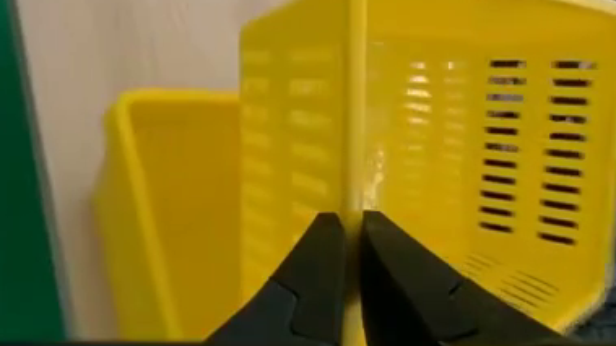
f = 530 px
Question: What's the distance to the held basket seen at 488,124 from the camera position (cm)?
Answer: The held basket seen at 488,124 sits about 21 cm away.

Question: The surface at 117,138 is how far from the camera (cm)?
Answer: 15 cm or so.

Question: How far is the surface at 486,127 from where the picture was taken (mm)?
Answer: It's about 206 mm away.

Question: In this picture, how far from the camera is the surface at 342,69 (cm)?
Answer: 11 cm, roughly.

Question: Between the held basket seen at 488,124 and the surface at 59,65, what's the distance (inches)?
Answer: About 7 in, straight-line.

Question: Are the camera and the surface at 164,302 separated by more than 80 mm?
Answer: Yes

